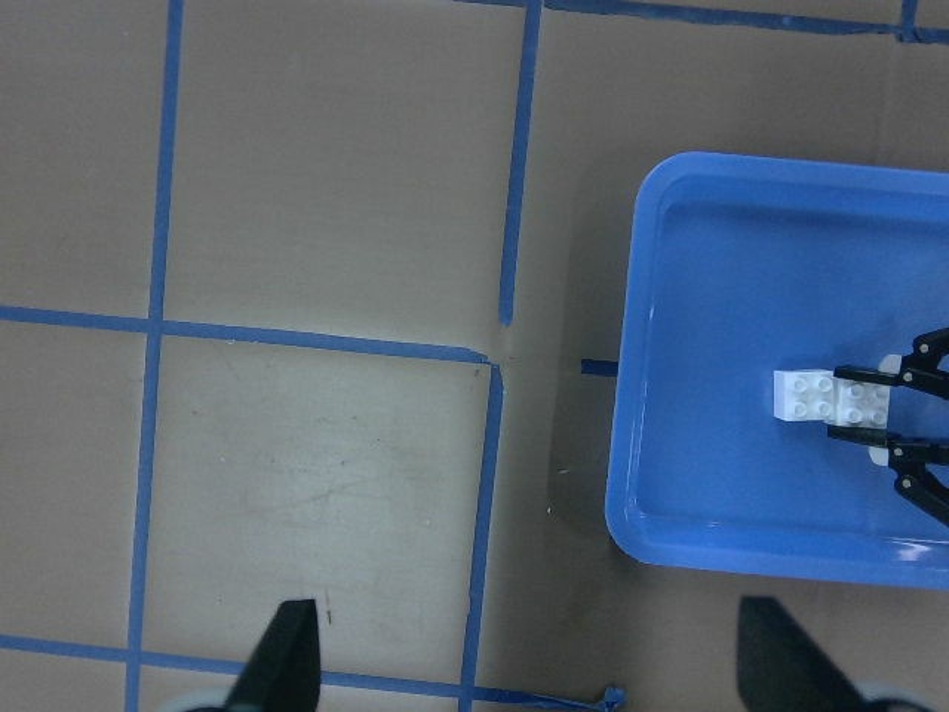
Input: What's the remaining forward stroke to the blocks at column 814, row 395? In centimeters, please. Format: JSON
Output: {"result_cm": 28.8}
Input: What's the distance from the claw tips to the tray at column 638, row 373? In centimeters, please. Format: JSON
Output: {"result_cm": 29.6}
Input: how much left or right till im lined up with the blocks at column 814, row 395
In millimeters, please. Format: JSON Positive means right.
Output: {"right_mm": 207}
